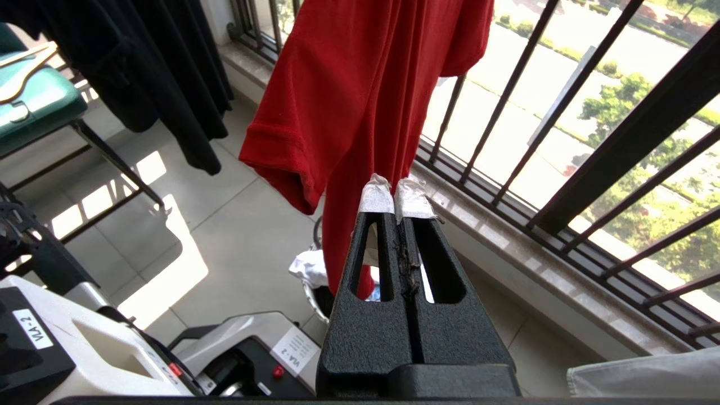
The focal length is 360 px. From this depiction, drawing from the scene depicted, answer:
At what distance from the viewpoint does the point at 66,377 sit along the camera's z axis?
290 mm

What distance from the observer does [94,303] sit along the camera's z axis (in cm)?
57.0

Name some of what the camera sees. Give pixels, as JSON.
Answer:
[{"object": "garment", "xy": [348, 85]}]

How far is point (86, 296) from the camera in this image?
577 mm

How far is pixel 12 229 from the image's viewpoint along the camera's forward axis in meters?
0.624

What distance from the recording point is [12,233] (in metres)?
0.612

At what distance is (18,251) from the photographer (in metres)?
0.605

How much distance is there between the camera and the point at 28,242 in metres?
0.621

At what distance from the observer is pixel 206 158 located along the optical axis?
3.072ft
